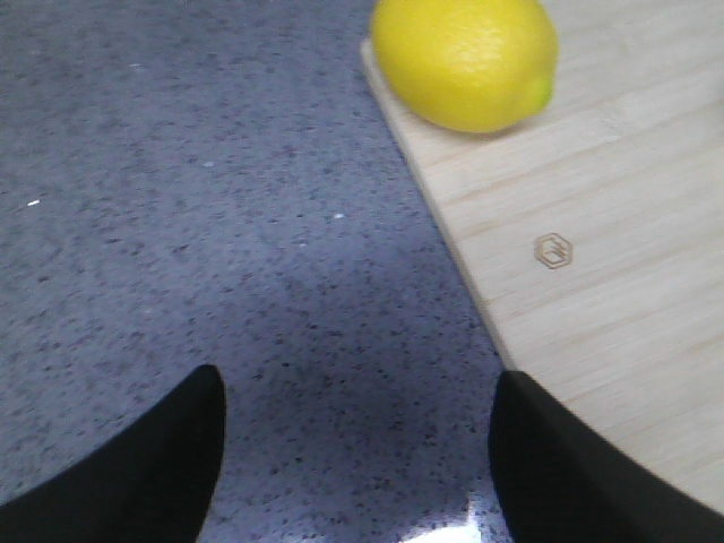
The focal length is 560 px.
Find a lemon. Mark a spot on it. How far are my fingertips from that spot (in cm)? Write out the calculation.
Where the fingertips would meet: pixel (360, 407), depth ~ 11.6 cm
Lemon: pixel (468, 62), depth ~ 22.3 cm
Forward = object depth - fingertip depth = 22.3 - 11.6 = 10.7 cm
Right of the fingertips ~ 4.3 cm
Down from the fingertips ~ -10.7 cm
Straight-line distance = sqrt(forward**2 + right**2 + down**2) = sqrt(10.7**2 + 4.3**2 + (-10.7)**2) = 15.7 cm
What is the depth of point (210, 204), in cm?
28.2
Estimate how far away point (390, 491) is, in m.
0.240
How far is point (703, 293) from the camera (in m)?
0.251
